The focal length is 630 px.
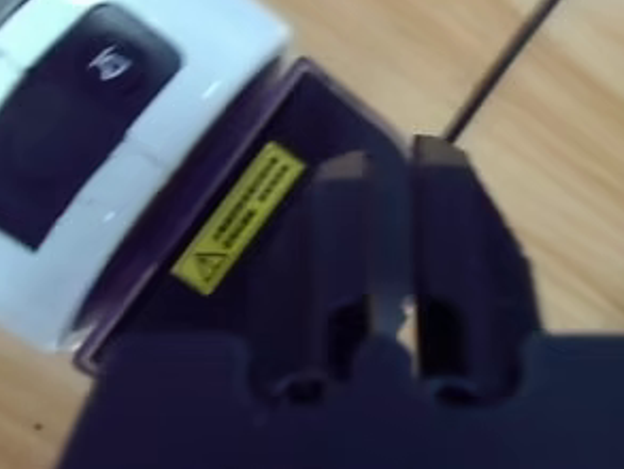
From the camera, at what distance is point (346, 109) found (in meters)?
0.185

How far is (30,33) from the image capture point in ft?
0.406

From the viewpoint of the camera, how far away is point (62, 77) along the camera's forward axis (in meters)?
0.124

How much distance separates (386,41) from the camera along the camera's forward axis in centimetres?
35.8

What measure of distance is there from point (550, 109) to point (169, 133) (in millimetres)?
304

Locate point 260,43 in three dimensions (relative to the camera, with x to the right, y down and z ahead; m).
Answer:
(-0.012, -0.044, 0.144)

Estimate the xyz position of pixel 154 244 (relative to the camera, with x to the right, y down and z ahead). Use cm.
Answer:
(-4.2, 0.2, 17.8)

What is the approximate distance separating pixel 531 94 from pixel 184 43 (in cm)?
29.1

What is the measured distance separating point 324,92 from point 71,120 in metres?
0.080

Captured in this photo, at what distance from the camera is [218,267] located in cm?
18.0

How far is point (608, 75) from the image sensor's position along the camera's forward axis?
1.231 feet

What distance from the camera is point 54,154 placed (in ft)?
0.410

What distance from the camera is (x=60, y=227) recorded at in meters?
0.127

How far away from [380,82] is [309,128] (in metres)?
0.188

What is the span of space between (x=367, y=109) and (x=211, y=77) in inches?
2.62

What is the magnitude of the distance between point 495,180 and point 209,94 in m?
0.269

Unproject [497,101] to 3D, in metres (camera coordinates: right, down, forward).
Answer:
(0.111, -0.080, 0.366)

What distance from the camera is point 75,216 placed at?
126mm
